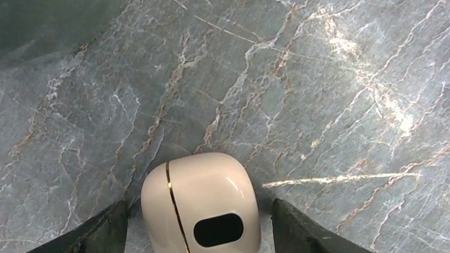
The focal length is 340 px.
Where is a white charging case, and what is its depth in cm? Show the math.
Location: (197, 198)
Edge pixels: (148, 231), (256, 204)
Size in pixels = sqrt((256 - 148)^2 + (231 - 204)^2) = 111 px
Real size ≈ 4.3 cm
Depth = focal length * real size / size in pixels = 340 * 4.3 / 111 = 13.2 cm
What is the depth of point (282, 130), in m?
0.141
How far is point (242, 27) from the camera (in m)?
0.128
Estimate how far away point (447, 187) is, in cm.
15.0
